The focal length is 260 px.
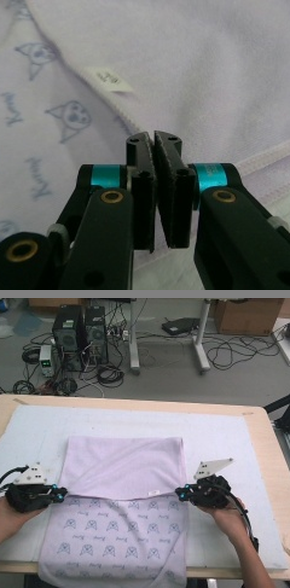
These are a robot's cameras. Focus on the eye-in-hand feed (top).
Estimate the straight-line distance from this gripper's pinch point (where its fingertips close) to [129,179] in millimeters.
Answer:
29

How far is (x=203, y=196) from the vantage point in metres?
0.073

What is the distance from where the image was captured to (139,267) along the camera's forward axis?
4.53 inches

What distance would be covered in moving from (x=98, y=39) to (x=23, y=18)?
0.236 feet

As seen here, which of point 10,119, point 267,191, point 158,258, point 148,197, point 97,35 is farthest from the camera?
point 97,35

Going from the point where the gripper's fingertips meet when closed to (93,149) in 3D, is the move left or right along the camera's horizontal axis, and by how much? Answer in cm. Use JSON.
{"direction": "left", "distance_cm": 2.8}

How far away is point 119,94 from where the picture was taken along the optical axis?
0.163 meters

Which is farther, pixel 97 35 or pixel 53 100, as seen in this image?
pixel 97 35

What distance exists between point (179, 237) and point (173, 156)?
0.026m

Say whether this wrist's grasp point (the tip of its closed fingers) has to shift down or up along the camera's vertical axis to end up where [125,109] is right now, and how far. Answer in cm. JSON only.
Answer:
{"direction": "up", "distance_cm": 2.8}

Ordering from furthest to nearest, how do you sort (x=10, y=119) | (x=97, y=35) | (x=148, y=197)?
1. (x=97, y=35)
2. (x=10, y=119)
3. (x=148, y=197)

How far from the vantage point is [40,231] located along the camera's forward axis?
0.114m

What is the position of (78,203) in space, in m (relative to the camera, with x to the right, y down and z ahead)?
(-0.020, 0.018, 0.077)

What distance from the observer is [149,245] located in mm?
85

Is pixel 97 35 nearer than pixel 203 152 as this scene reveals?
No

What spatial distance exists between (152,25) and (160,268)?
0.535 ft

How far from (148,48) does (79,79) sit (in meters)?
0.052

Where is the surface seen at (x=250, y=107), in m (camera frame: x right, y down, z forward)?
(0.061, -0.021, 0.156)

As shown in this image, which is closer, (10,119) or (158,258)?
(158,258)

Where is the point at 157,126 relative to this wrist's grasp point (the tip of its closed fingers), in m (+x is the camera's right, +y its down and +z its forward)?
(0.007, -0.017, 0.032)

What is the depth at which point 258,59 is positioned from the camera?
17.5 cm

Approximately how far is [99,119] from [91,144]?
0.018m

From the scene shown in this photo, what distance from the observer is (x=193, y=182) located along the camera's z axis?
80 mm

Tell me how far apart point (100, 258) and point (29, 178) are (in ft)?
0.331

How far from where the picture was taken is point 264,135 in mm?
148

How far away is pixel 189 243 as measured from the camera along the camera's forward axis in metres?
0.085

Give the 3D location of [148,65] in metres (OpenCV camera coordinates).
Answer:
(0.002, -0.053, 0.175)
